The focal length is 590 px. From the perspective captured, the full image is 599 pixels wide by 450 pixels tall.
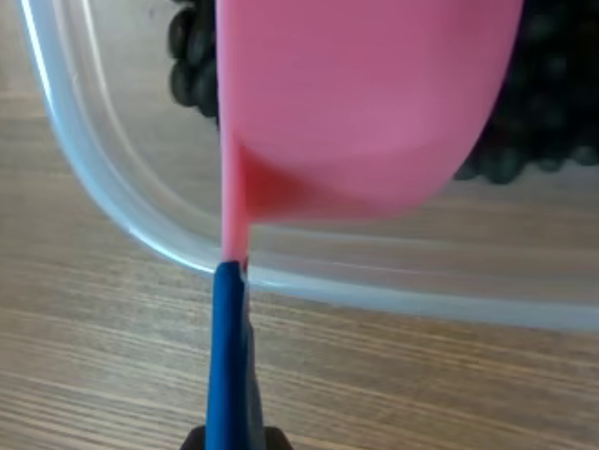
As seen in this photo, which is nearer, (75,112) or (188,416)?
(75,112)

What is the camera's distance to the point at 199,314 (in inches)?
8.35

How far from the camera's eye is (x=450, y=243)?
17.2 cm

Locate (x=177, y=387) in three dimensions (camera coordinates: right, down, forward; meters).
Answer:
(-0.049, 0.064, 0.229)

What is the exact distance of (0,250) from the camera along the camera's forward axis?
0.23 meters

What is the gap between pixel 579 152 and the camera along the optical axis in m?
0.12

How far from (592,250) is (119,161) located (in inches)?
4.81

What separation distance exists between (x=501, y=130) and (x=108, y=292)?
0.16 metres

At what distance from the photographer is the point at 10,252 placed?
0.23 m

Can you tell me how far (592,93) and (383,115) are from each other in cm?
4.8

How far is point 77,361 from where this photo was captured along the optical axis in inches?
9.60

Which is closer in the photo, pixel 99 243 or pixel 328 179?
pixel 328 179

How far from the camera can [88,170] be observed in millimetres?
110

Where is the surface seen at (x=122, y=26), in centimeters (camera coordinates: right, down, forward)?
(-5.5, -6.2, 18.0)

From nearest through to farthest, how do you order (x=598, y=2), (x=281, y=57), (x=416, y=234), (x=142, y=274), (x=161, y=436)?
1. (x=281, y=57)
2. (x=598, y=2)
3. (x=416, y=234)
4. (x=142, y=274)
5. (x=161, y=436)

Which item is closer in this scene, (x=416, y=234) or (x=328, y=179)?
(x=328, y=179)

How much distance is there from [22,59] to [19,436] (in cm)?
18.8

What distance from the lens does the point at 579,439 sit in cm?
18.2

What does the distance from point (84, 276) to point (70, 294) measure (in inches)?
0.53

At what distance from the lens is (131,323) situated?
0.738ft

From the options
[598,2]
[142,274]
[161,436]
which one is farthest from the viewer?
[161,436]

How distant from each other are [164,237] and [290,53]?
0.139ft

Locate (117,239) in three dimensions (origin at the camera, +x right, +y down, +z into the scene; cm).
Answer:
(-6.7, 0.5, 21.2)
